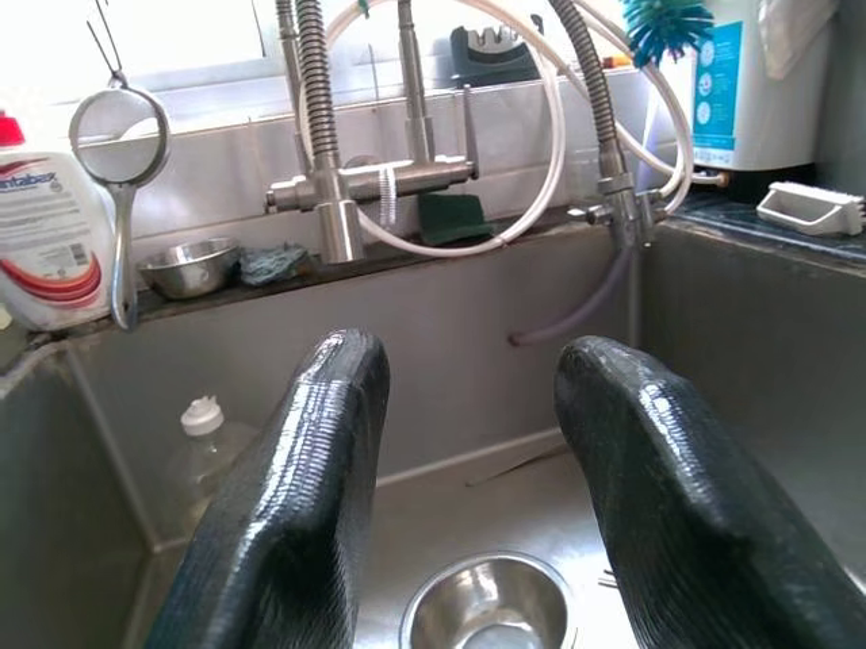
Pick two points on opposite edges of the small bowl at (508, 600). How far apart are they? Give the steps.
True size ≈ 11.9 cm
Edges: (412, 600), (566, 600)
Size in pixels = 566 − 412 = 154 px
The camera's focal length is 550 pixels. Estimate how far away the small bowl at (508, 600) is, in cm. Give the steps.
Distance from the camera = focal length × true size / size in pixels = 550 × 11.9 / 154 = 42.5 cm
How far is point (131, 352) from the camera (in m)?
0.452
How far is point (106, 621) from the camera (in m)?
0.400
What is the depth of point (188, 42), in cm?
52.5
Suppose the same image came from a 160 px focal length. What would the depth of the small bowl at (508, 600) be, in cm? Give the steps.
Distance from the camera = focal length × true size / size in pixels = 160 × 11.9 / 154 = 12.4 cm
